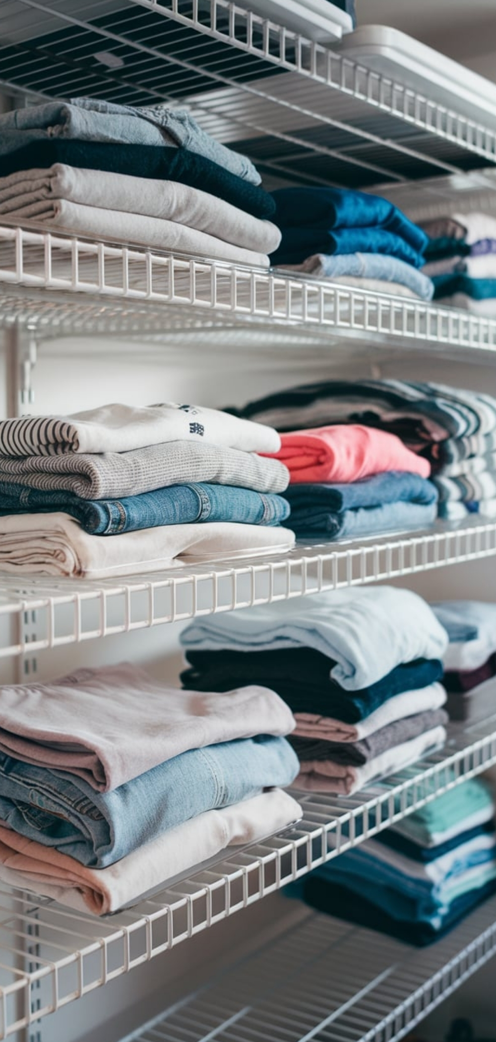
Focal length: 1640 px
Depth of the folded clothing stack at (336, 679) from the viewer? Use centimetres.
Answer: around 220.2 centimetres
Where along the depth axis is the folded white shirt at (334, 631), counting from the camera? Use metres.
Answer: around 2.203 metres
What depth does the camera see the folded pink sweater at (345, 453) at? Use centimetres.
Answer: around 222.9 centimetres
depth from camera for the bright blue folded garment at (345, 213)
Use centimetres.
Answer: around 218.2 centimetres
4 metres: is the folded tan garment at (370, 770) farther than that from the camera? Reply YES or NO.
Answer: NO
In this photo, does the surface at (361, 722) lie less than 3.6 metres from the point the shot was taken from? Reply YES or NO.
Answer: YES
